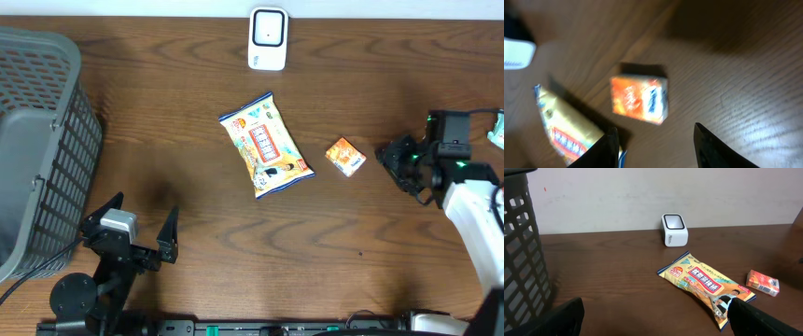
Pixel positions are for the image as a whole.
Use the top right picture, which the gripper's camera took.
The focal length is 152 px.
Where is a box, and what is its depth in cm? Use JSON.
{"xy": [639, 99], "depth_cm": 17.4}
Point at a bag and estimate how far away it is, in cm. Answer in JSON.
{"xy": [559, 126], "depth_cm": 25.7}
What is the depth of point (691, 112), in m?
0.179
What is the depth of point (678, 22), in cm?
16.1
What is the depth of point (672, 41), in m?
0.169
